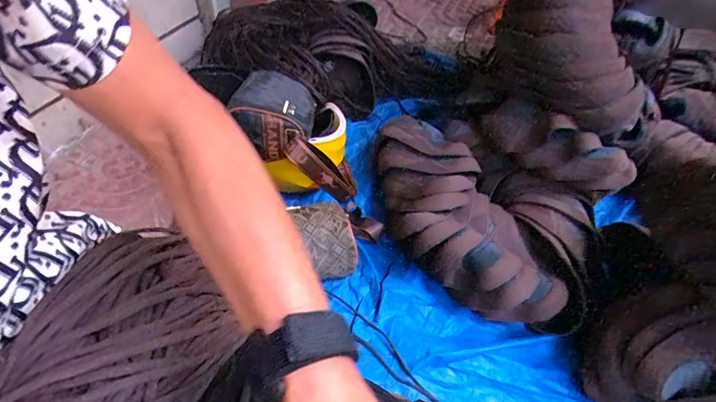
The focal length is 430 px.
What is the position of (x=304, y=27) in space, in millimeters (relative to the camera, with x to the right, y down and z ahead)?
(-129, -424, 1038)

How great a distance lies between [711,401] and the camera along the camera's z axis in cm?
55.6

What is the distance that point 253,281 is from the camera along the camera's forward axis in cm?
21.2

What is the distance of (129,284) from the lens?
304 mm

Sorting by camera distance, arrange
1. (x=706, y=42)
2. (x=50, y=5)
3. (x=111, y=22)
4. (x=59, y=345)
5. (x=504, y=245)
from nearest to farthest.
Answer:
1. (x=50, y=5)
2. (x=111, y=22)
3. (x=59, y=345)
4. (x=504, y=245)
5. (x=706, y=42)

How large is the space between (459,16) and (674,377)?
1.140 m

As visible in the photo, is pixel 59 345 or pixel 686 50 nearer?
pixel 59 345

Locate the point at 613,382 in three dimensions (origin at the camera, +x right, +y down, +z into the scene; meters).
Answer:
(0.388, 0.276, 0.647)

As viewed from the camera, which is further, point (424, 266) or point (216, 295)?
point (424, 266)

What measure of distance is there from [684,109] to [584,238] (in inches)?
22.49

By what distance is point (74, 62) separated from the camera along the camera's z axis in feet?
0.623

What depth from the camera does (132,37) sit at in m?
0.212

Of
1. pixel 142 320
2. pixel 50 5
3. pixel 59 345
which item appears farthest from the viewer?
pixel 142 320

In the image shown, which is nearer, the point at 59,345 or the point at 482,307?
the point at 59,345

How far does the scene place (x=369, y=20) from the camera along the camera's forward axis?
1040mm

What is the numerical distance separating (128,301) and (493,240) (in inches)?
22.68

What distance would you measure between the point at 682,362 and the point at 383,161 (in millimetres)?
599

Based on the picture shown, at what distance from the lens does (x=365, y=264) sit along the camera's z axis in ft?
2.574

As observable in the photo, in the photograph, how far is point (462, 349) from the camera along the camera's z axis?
2.303 ft

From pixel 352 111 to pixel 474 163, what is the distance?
351 millimetres

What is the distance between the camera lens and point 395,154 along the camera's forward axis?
0.898 metres

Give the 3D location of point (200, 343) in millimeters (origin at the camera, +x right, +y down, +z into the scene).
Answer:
(-111, 101, 302)

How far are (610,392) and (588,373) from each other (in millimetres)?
39
